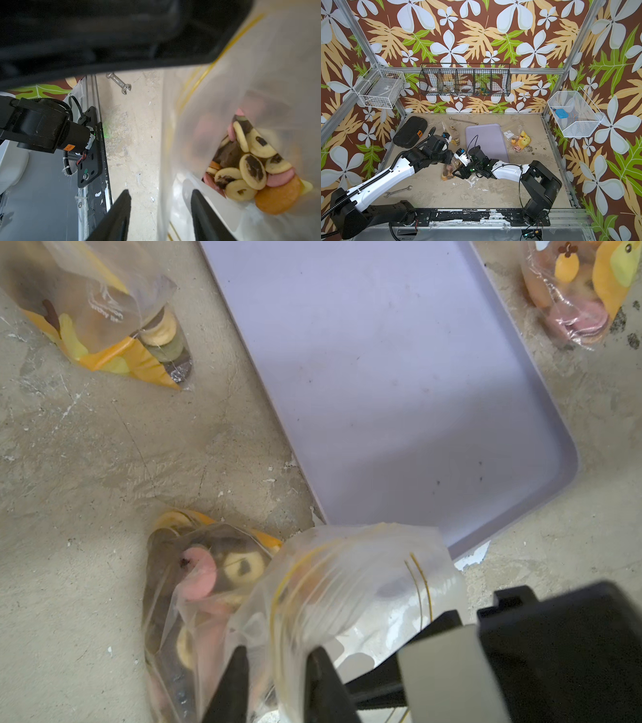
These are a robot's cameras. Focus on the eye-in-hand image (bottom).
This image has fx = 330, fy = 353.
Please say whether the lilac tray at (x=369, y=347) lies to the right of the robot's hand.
yes

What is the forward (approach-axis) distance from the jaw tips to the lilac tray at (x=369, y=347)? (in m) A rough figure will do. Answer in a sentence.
Counting only the direction the gripper points, the lilac tray at (x=369, y=347) is ahead of the jaw tips by 0.27 m.

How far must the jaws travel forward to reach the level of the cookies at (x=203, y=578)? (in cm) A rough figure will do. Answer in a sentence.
The gripper's remaining advance to be level with the cookies at (x=203, y=578) is 10 cm.

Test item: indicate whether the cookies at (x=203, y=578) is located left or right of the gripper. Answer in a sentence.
For alignment with the cookies at (x=203, y=578), the direction of travel is left.

